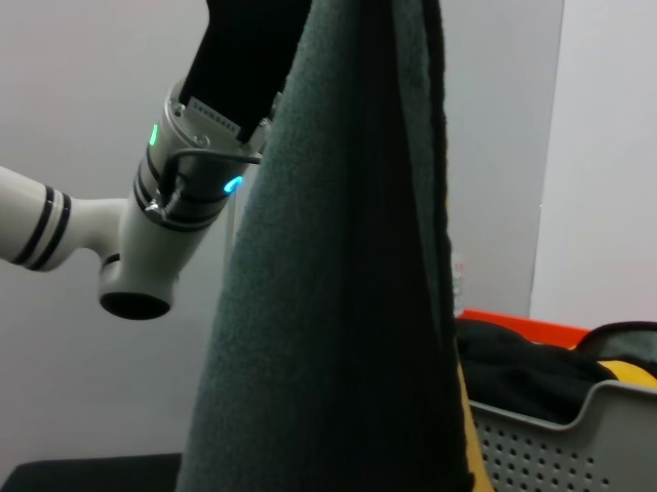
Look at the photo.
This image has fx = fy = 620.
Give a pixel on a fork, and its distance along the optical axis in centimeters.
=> fork not visible
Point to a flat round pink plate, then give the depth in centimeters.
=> no flat round pink plate visible
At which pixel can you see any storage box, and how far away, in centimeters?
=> (x=574, y=441), 40 cm
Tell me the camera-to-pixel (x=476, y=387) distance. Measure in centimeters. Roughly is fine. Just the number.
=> 45
